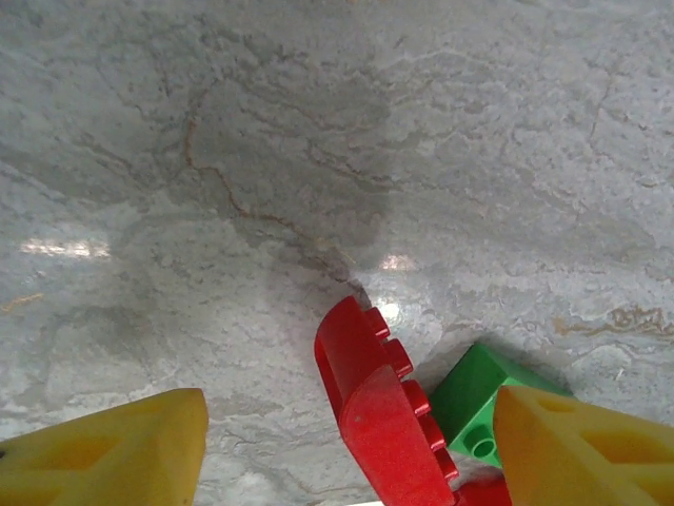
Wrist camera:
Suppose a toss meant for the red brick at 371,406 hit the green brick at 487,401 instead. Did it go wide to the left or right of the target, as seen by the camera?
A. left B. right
B. right
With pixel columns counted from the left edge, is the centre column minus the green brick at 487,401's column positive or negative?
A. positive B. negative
B. negative
